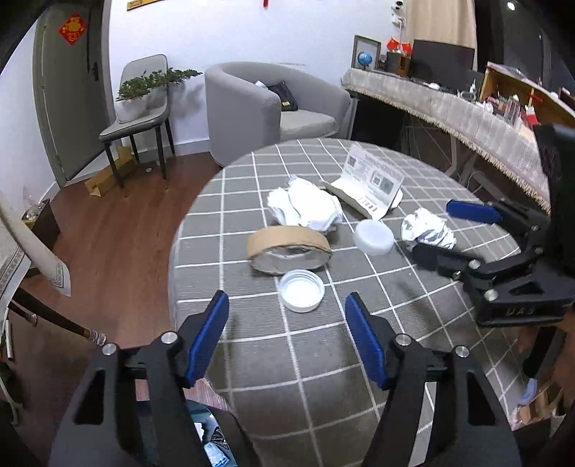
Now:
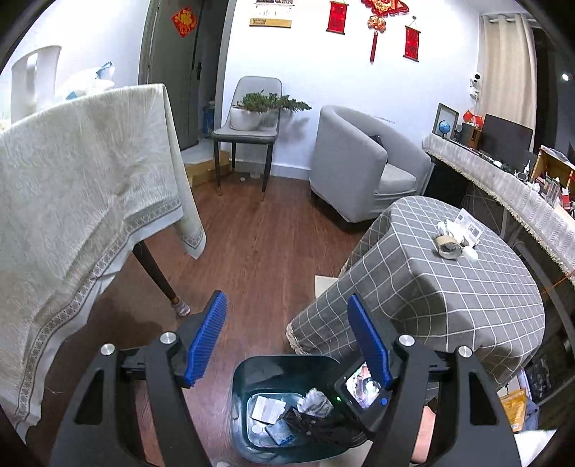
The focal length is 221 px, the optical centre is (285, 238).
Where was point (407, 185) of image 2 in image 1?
[322, 129]
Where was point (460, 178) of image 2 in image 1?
[391, 109]
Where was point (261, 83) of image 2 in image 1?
[143, 64]
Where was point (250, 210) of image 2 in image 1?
[153, 203]
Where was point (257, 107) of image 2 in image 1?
[134, 93]
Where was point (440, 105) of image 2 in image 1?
[357, 37]
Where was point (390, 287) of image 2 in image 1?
hidden
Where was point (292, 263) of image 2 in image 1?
hidden
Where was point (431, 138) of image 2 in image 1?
[350, 73]
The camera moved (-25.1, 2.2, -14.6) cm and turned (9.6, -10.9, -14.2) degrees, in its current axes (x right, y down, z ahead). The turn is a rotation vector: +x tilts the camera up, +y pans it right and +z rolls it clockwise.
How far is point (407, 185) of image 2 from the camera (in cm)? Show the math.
Match in image 1: (322, 129)
Lens distortion: too large to triangulate
Depth by eye ≈ 121.8 cm
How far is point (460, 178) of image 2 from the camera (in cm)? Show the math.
Match in image 1: (391, 109)
Lens distortion: too large to triangulate
Depth by eye ≈ 138.2 cm
